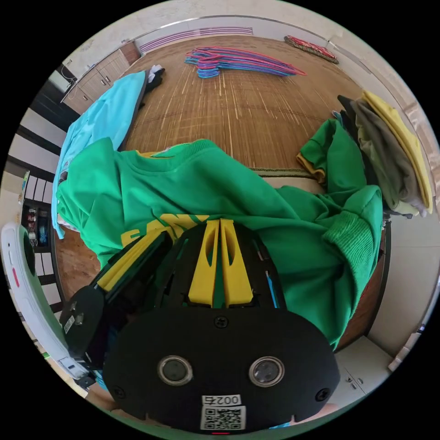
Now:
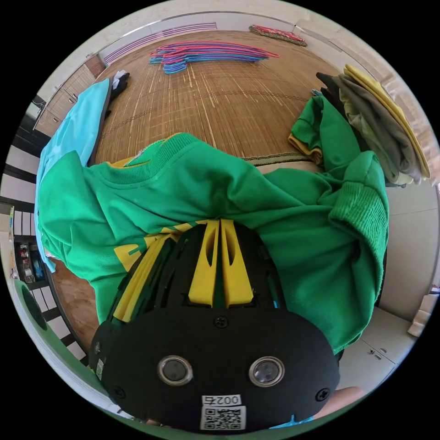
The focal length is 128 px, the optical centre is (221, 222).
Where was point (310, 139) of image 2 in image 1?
[317, 159]
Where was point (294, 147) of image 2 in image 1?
[301, 165]
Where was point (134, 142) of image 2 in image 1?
[164, 138]
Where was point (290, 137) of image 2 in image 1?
[298, 156]
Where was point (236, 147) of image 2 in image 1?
[249, 158]
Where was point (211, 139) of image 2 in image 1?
[230, 148]
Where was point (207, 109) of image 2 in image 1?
[231, 120]
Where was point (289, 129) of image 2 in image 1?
[299, 148]
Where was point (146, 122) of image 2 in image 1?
[177, 122]
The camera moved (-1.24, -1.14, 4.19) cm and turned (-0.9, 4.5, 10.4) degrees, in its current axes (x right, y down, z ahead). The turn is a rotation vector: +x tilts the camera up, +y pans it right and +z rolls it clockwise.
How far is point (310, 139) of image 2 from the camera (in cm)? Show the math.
Match in image 1: (317, 159)
Lens distortion: too large to triangulate
Depth ≈ 18.6 cm
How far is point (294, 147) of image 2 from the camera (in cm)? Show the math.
Match in image 1: (301, 165)
Lens distortion: too large to triangulate
Depth ≈ 21.0 cm
